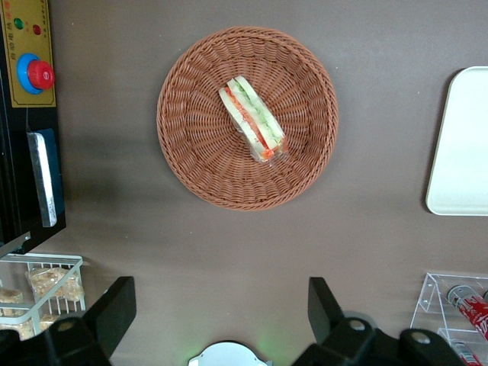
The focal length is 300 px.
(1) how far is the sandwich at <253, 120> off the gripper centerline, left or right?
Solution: right 25mm
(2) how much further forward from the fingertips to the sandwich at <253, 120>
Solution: 291mm
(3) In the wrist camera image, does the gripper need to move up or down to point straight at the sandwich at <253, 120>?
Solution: up
